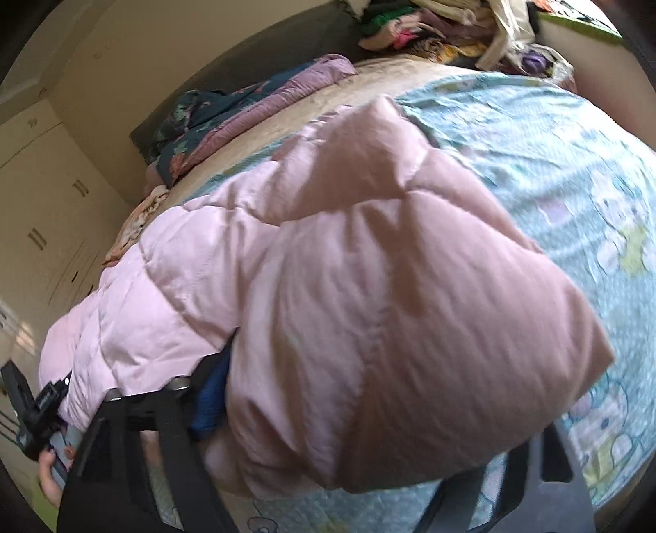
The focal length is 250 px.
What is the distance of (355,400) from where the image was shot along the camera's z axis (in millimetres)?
56

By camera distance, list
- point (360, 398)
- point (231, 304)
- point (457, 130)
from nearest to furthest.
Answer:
point (360, 398) → point (231, 304) → point (457, 130)

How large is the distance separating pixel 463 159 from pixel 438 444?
0.817 feet

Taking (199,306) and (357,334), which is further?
(199,306)

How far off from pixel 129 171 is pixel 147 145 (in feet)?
1.945

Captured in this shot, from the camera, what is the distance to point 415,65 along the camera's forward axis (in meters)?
0.624

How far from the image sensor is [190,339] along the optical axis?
10.8cm

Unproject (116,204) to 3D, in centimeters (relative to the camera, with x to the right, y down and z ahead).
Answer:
(-234.0, -72.5, 201.1)

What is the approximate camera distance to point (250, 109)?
3.327 ft

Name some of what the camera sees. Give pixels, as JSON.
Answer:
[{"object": "bed", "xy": [574, 172]}]

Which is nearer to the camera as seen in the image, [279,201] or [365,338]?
[365,338]

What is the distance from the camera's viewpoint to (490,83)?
0.308m

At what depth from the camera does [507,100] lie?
0.259 m

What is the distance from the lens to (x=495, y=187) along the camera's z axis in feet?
0.542

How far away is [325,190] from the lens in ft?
0.327

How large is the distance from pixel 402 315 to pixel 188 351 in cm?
9.9

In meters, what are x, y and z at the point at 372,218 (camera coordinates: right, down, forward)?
(0.015, -0.016, 0.077)

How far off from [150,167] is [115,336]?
171.1 cm
